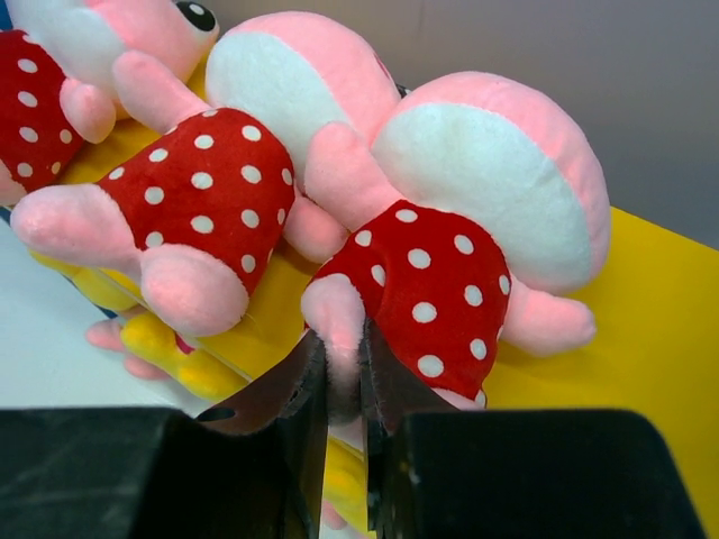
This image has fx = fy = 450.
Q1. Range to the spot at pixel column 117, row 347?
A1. The spot at pixel column 117, row 347 sits about 44.2 centimetres away.

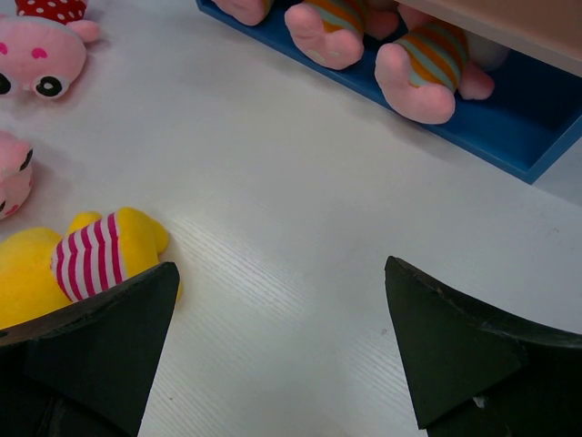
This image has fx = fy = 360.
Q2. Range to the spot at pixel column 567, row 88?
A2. The spot at pixel column 567, row 88 sits about 39.1 centimetres away.

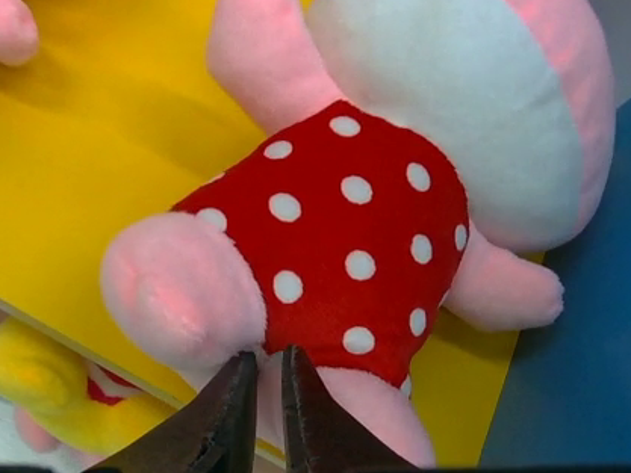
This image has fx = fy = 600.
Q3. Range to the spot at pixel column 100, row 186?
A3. The spot at pixel column 100, row 186 sits about 20.4 centimetres away.

